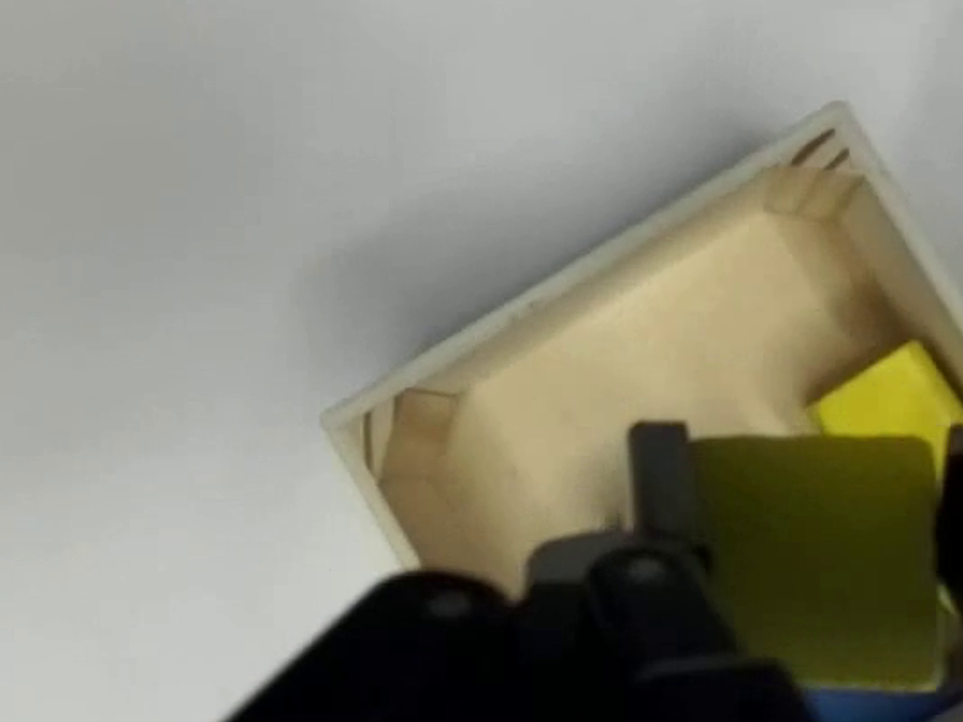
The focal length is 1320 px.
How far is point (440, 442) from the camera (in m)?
0.34
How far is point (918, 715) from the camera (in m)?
0.33
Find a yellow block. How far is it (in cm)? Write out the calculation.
Position in the image: (823, 569)
Endpoints: (815, 434), (827, 687)
Size in pixels = sqrt((827 - 815)**2 + (687 - 434)**2) = 253 px
Physical size ~ 3.2 cm
Depth = focal length * physical size / size in pixels = 1320 * 3.2 / 253 = 16.7 cm
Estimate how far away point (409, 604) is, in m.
0.12
